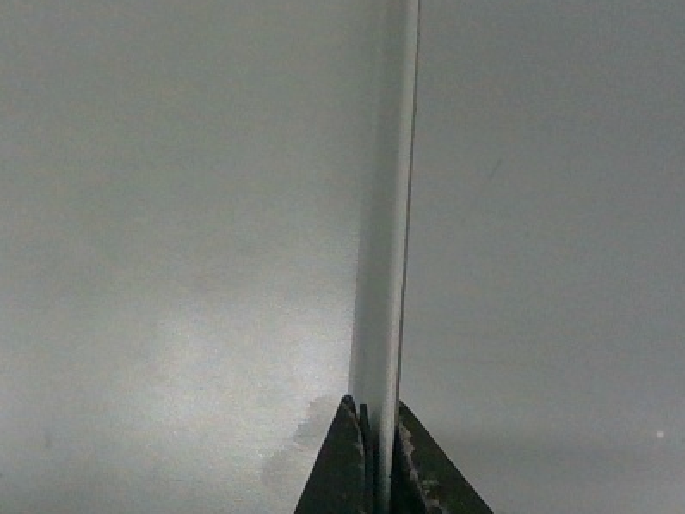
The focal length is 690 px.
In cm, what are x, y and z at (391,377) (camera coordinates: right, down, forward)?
(0.7, 1.7, 9.5)

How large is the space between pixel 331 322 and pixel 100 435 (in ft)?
0.144

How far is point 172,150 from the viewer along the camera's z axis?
5.31 inches

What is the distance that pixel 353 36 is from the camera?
0.136 meters

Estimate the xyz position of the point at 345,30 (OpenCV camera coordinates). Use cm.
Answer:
(0.0, -4.5, 13.7)

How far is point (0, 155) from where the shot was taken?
14.5cm

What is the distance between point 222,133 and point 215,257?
2.7 cm

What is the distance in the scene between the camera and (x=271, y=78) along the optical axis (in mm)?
137

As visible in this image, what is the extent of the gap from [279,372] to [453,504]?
4.2 centimetres

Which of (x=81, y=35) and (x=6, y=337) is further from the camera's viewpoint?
(x=81, y=35)

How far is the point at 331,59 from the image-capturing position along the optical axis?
13.5cm

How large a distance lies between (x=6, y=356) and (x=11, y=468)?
0.021m

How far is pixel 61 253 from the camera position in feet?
0.428

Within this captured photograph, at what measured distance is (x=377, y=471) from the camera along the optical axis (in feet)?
0.287

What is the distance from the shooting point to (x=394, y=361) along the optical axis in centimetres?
10.0

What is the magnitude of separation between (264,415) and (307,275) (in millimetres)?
24

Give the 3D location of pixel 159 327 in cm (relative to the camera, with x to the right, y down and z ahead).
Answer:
(-3.2, 1.2, 11.9)

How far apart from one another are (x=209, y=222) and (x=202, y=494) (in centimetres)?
4.8

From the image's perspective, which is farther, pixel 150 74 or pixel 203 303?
pixel 150 74

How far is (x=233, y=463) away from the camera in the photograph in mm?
107

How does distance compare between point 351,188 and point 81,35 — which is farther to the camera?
point 81,35
